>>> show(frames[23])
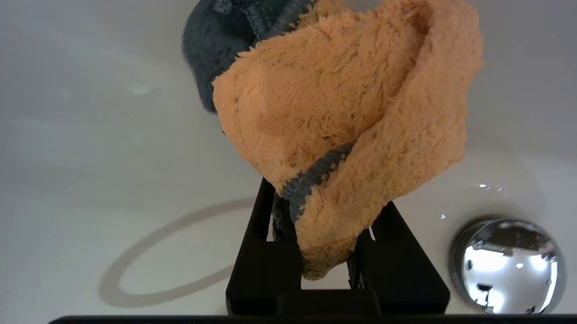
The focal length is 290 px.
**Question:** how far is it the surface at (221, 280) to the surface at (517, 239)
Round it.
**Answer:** approx. 21 centimetres

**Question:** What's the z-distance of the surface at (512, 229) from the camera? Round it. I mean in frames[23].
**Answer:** approx. 20 centimetres

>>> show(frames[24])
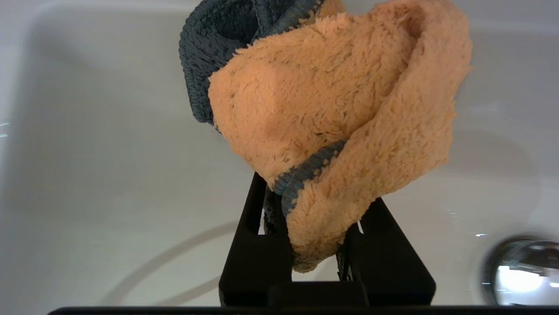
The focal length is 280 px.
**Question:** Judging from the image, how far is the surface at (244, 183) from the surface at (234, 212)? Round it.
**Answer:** approx. 2 centimetres

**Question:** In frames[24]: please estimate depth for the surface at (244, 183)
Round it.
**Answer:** approx. 21 centimetres

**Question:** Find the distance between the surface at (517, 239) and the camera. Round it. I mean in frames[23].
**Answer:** approx. 20 centimetres

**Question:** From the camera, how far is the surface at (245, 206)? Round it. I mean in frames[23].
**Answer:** approx. 19 centimetres

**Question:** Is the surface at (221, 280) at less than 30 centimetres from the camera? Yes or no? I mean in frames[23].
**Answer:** yes

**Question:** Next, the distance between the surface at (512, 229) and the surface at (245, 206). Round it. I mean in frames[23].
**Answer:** approx. 18 centimetres

